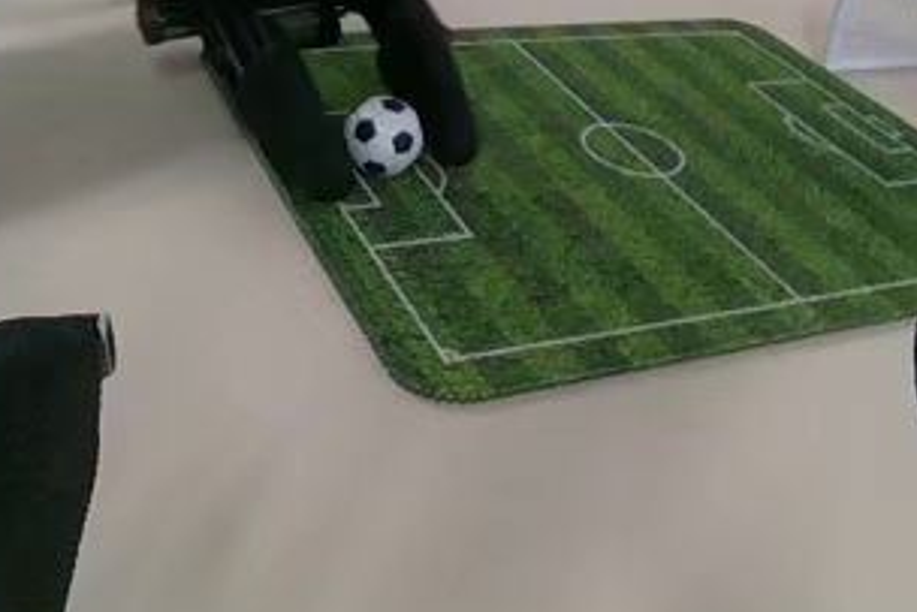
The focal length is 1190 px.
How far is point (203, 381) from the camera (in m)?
0.26
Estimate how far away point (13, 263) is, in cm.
28.5
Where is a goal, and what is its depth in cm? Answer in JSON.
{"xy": [915, 10], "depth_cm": 46.7}
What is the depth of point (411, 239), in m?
0.32
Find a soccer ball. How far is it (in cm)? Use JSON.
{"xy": [384, 131], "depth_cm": 33.4}
